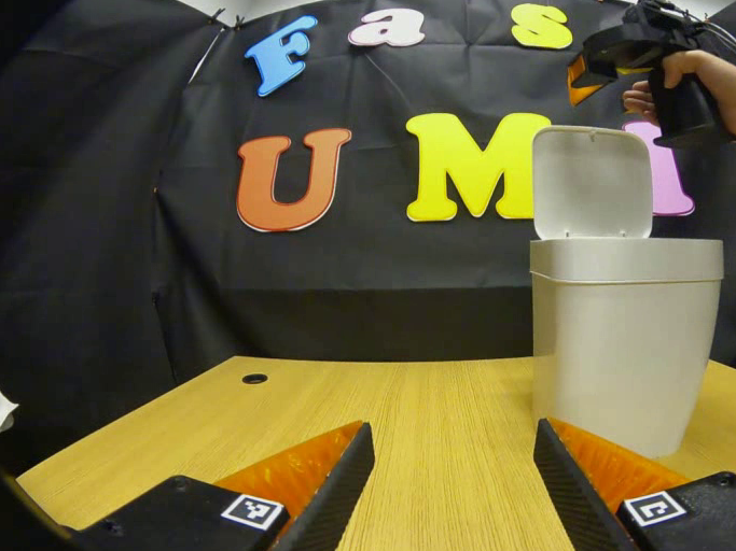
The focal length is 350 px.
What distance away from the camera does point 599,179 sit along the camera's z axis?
37.7 cm

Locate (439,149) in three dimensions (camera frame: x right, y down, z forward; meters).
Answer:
(0.146, -0.325, 0.718)

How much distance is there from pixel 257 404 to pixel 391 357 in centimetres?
31.2

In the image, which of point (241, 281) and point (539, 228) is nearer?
point (539, 228)

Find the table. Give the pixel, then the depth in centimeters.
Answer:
(439, 410), 46.5 centimeters

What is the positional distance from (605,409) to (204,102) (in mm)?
1109

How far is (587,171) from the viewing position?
38.1 cm

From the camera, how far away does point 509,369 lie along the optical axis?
0.592 meters

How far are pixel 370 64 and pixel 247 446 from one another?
95.0cm

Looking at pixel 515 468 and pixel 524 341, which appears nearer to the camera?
pixel 515 468

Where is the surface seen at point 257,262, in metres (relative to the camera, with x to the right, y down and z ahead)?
(-0.260, -0.036, 0.773)

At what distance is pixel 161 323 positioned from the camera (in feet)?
2.543

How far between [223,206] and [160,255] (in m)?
0.221

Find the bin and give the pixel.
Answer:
[623,333]

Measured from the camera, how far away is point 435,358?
0.689m

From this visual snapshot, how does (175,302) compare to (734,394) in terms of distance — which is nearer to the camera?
(734,394)

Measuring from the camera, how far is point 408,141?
73.2cm

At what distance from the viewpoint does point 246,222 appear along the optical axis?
777mm

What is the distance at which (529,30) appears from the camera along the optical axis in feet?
2.129
